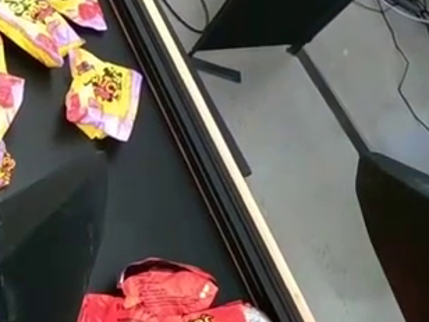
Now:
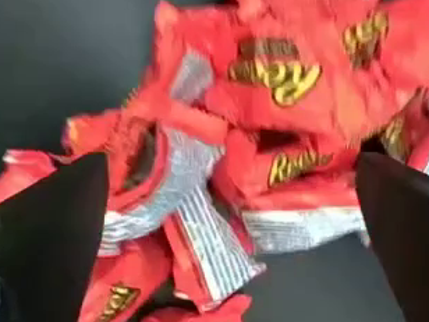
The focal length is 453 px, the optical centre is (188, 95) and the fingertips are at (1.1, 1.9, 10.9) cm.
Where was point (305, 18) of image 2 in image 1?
[163, 313]
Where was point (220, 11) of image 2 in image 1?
[112, 299]
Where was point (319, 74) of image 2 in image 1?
out of view
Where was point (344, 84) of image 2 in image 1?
out of view
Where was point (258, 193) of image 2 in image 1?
out of view
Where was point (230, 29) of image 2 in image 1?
[116, 314]
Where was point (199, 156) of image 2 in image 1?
out of view
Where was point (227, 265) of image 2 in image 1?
out of view
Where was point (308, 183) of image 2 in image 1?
out of view
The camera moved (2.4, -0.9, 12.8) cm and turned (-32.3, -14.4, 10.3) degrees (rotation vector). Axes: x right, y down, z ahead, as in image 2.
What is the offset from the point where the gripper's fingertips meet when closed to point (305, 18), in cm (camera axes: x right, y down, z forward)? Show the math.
In image 1: (163, 313)
Lens distortion: small, but the parallax is too slight for a reliable depth
Depth ≈ 18.2 cm
Right of the camera = (x - centre x) * depth / focal length = (305 - 188) * 18.2 / 453 = 4.7 cm
Down from the camera = (y - centre y) * depth / focal length = (18 - 95) * 18.2 / 453 = -3.1 cm
From the fingertips = (right, down, depth) - fingertips = (4.7, -3.1, 18.2) - (1.1, 1.9, 10.9) = (3.6, -5.0, 7.3) cm
If I closed now, would that point be between the fingertips? no
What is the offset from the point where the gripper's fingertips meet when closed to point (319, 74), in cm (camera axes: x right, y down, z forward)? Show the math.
In image 1: out of view, so can't triangulate
Depth ≈ 16.1 cm
Right of the camera = (x - centre x) * depth / focal length = (319 - 188) * 16.1 / 453 = 4.7 cm
Down from the camera = (y - centre y) * depth / focal length = (74 - 95) * 16.1 / 453 = -0.7 cm
From the fingertips = (right, down, depth) - fingertips = (4.7, -0.7, 16.1) - (1.1, 1.9, 10.9) = (3.6, -2.6, 5.2) cm
If I closed now, would that point be between the fingertips? no
